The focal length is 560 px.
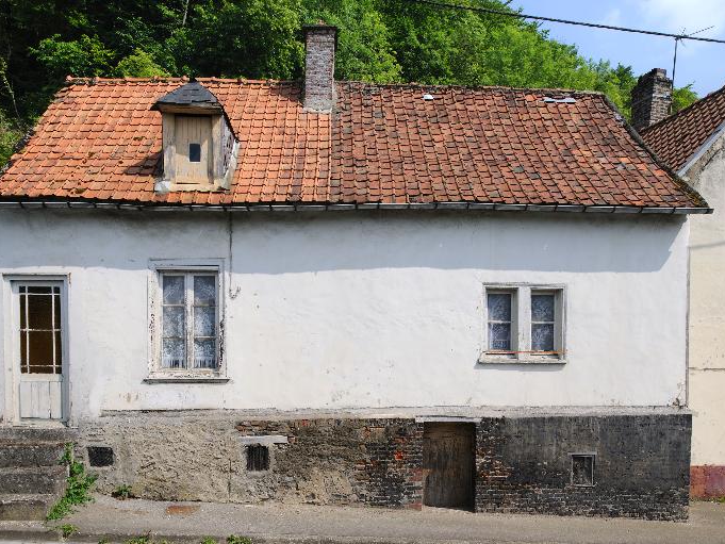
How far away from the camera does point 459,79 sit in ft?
78.3

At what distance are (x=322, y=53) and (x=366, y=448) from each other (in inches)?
283

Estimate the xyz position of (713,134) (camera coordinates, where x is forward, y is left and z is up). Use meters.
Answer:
(9.62, -6.02, 2.35)

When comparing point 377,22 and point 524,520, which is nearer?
point 524,520

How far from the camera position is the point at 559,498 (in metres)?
8.45

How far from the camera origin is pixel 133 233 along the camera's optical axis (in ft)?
26.4

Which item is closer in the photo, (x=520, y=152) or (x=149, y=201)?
(x=149, y=201)

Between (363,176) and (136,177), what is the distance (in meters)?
3.43

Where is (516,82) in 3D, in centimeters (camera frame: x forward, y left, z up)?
(2422, -670, 823)

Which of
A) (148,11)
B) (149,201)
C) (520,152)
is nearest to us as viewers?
(149,201)

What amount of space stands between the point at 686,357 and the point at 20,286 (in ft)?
33.1

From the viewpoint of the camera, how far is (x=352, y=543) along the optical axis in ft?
23.5

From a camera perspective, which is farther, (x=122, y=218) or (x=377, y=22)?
(x=377, y=22)

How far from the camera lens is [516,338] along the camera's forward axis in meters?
8.46

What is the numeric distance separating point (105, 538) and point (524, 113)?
31.7 feet

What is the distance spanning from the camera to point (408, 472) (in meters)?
8.25

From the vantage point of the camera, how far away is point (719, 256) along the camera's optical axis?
980 centimetres

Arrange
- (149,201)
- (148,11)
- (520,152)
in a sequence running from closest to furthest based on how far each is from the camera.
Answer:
(149,201) → (520,152) → (148,11)

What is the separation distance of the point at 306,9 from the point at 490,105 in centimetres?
1206

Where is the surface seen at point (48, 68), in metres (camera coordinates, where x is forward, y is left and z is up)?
(18.00, 10.28, 6.65)

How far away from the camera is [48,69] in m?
18.1

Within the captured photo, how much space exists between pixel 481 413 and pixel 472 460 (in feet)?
2.86

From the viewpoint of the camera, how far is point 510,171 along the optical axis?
8.86 m
